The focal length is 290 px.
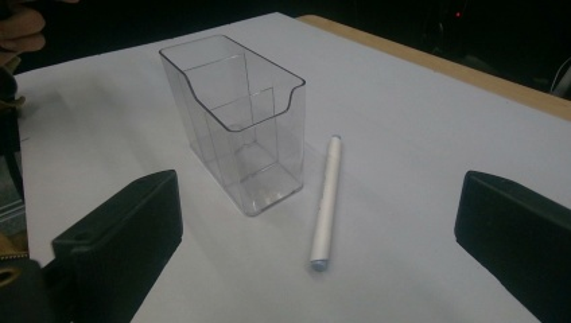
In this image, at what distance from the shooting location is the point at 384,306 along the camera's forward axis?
0.182 metres

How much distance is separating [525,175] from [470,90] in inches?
6.29

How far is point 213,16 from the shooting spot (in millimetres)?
635

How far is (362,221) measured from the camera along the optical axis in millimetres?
232

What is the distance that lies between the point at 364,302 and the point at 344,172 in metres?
0.119

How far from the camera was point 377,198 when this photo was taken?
9.78 inches

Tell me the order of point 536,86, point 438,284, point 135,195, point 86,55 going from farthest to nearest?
point 536,86 → point 86,55 → point 438,284 → point 135,195

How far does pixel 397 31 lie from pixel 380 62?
54.33 inches

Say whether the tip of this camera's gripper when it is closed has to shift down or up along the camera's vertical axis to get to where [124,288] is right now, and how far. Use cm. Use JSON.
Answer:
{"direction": "down", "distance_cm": 2.1}

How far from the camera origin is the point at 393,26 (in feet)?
5.232

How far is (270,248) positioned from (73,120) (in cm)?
30.6

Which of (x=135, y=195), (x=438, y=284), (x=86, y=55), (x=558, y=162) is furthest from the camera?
(x=86, y=55)

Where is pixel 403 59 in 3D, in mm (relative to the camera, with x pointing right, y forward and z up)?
(185, 456, 159)

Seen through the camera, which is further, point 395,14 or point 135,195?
point 395,14

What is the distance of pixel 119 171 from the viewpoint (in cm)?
28.3

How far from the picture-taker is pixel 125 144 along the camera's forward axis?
31.6 centimetres

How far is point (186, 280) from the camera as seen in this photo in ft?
0.649

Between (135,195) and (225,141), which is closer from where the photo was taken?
(135,195)

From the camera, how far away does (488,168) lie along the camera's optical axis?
0.885 feet

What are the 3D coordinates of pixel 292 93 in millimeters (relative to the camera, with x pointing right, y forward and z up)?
(5, 192, 44)

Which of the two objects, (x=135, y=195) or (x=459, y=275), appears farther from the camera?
(x=459, y=275)

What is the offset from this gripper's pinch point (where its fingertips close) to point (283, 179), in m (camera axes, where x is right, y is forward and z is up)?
(-0.010, 0.128, -0.009)

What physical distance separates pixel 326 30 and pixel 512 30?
5.053ft

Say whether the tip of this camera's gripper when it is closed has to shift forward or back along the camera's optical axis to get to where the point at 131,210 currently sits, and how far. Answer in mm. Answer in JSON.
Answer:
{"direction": "back", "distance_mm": 46}

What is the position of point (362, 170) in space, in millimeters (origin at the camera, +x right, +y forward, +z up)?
(73, 276, -8)

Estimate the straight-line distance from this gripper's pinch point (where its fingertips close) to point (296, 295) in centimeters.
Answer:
11.1

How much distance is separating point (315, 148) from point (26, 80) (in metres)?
0.457
